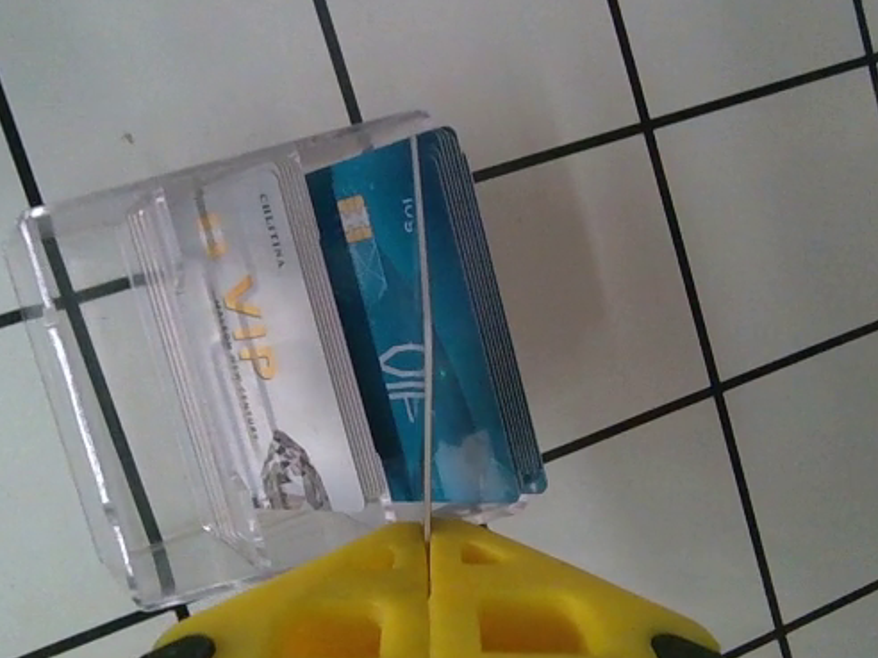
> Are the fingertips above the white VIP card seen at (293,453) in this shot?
no
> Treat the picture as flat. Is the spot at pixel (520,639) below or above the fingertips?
below
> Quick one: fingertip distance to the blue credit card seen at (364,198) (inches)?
4 inches
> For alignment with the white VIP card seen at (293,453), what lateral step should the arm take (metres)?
0.03 metres left
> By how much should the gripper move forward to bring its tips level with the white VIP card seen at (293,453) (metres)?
0.08 metres
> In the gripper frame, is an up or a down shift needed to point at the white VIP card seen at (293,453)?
down
